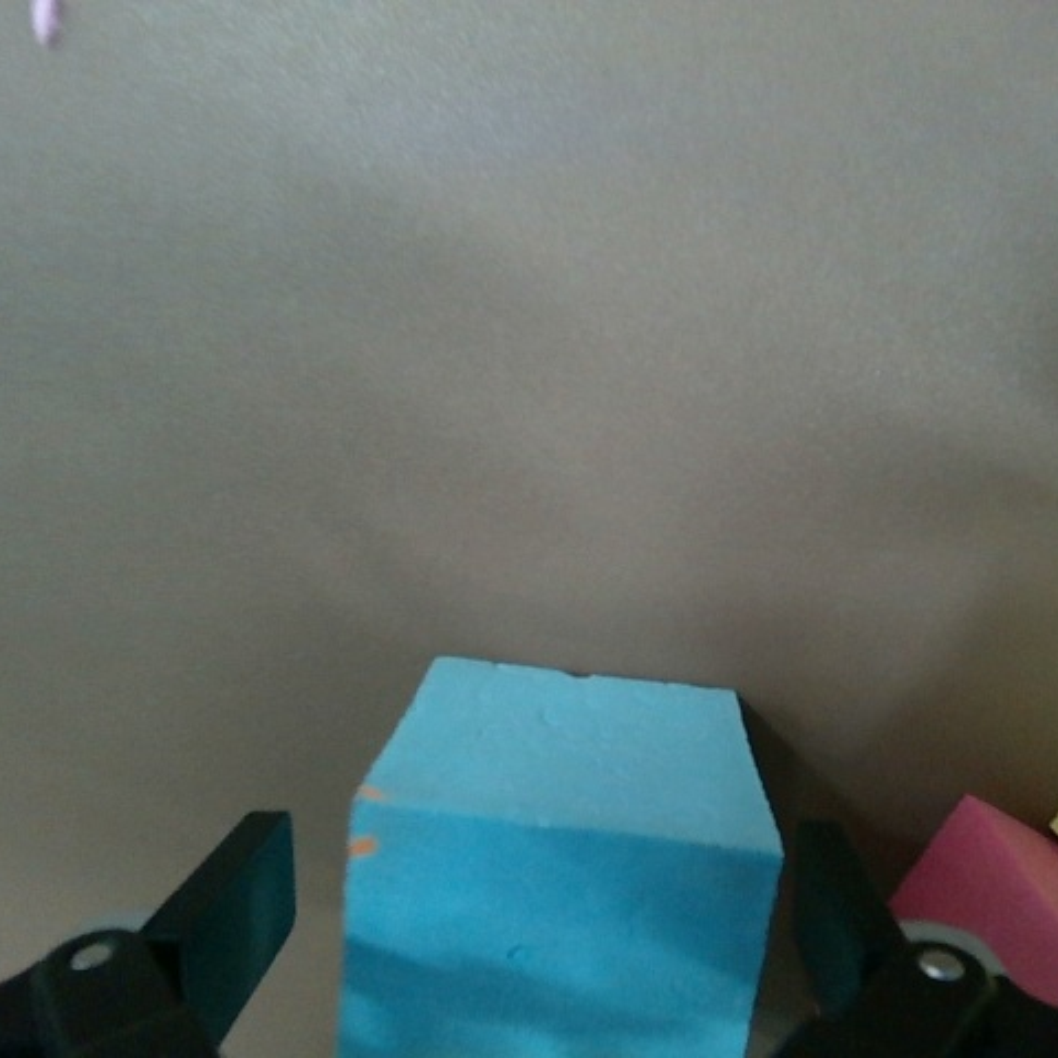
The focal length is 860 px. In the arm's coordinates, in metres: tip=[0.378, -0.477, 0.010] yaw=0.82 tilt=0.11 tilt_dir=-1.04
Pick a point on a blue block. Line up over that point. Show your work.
Blue block: pixel (549, 882)
Going straight down, the gripper lands at: (546, 861)
Offset right in the image ≈ 0.004 m
Offset up in the image ≈ 0.022 m, ignoring height (the point only appears below the landing spot because of the viewpoint)
Image right, in the arm's axes = (cos(yaw), sin(yaw)) = (cos(0.82), sin(0.82)) = (0.682, 0.731)
Image up, in the arm's axes = (-sin(yaw), cos(yaw)) = (-0.731, 0.682)
Move = offset right × image right + offset up × image up = 0.004 × (0.682, 0.731) + 0.022 × (-0.731, 0.682) = (-0.013, 0.018) m
New position = tip + move = (0.378, -0.477) + (-0.013, 0.018) = (0.365, -0.459) m
Length of the move = √((-0.013)² + 0.018²) = 0.022 m
Lined up to begin with (within 0.02 m)? 0.022 ≥ 0.02, so no
